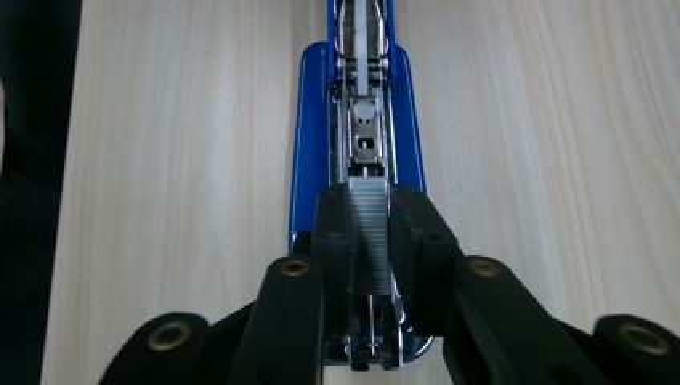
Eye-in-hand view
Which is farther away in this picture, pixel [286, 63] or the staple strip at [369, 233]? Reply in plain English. When pixel [286, 63] and the staple strip at [369, 233] are compared by camera distance, the farther is pixel [286, 63].
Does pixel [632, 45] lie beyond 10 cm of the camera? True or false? true
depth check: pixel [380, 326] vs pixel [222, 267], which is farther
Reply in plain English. Given pixel [380, 326] and pixel [222, 267], the farther one from the lens is pixel [222, 267].
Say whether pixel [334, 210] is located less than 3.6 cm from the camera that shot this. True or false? false
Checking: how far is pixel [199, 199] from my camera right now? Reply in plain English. From where the picture was taken, pixel [199, 199] is about 14.8 cm away.
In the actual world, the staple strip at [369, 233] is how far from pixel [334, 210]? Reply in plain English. As the crow flies, the staple strip at [369, 233] to pixel [334, 210] is 1.7 cm.
